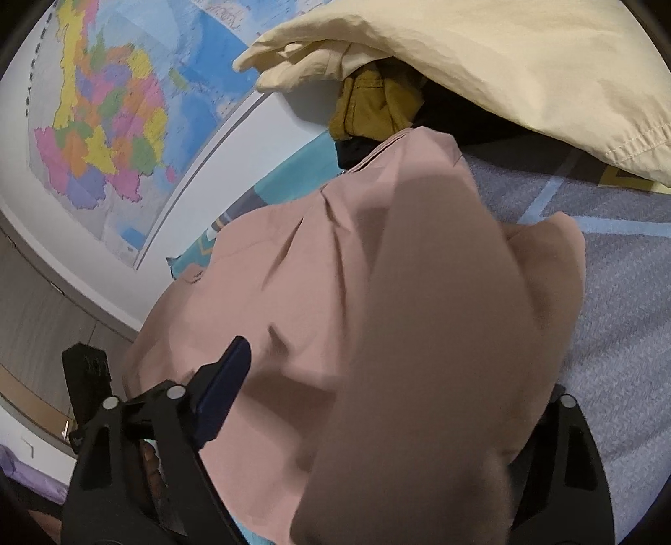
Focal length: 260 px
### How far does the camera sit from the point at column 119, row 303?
Looks like 103.6 centimeters.

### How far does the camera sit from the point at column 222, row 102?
Looks like 29.2 centimeters.

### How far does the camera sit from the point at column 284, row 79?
Looks like 19.4 centimeters.

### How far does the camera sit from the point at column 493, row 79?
Looks like 9.5 centimeters.

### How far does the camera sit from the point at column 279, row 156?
Looks like 36.9 centimeters.

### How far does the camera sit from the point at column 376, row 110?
Looks like 19.1 centimeters.

